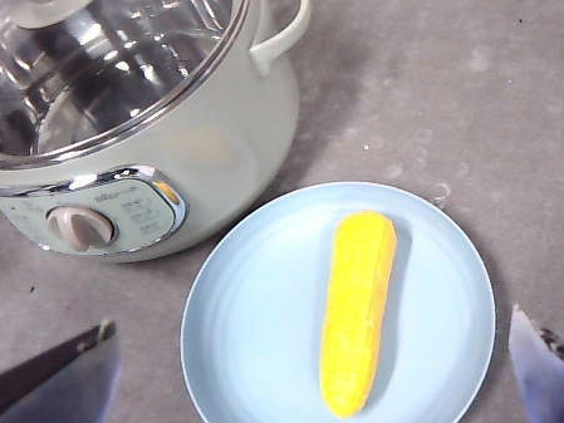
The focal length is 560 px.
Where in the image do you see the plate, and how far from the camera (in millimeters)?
(249, 330), 382 millimeters

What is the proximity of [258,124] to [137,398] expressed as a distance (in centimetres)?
20.1

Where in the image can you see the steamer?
(128, 117)

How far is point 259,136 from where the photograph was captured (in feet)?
1.29

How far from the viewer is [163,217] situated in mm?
371

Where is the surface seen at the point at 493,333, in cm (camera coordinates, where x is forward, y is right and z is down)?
(31.6, 12.1, 7.0)

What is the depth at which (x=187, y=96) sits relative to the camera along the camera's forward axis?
336 mm

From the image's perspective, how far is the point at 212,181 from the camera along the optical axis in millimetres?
380

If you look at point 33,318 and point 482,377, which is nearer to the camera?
point 482,377

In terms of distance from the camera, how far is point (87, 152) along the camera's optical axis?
1.095 ft

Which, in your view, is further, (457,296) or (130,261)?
(130,261)

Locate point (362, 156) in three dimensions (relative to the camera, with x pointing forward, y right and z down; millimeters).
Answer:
(445, 63, -44)

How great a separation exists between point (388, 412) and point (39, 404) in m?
0.27

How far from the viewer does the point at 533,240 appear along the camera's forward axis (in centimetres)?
36.4

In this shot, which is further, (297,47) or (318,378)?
(297,47)

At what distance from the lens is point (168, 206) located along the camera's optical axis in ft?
1.20

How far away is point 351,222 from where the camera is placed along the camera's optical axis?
0.37 metres

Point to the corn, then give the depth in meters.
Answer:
(357, 311), 0.337 meters

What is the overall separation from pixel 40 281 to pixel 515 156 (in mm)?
378

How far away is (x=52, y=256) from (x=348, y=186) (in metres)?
0.25
